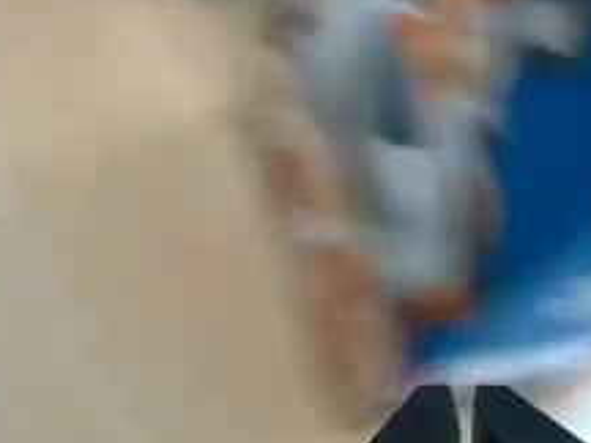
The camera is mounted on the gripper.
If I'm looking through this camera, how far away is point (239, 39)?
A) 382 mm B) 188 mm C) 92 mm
B) 188 mm
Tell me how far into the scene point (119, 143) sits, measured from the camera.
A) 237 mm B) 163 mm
B) 163 mm
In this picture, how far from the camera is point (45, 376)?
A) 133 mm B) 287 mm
A) 133 mm
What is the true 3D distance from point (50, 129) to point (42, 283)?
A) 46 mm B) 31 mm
B) 31 mm
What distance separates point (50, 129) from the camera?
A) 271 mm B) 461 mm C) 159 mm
C) 159 mm
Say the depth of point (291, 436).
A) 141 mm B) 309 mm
A) 141 mm
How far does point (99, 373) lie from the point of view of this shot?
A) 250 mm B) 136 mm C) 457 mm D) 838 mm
B) 136 mm
